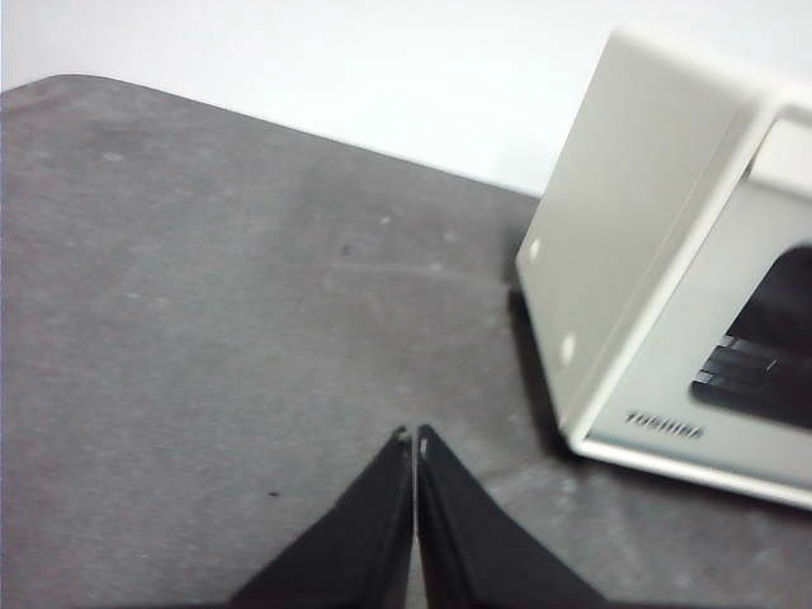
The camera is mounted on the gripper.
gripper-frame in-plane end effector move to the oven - Right 10.2 cm; up 0.1 cm
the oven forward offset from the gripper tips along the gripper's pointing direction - 12.9 cm
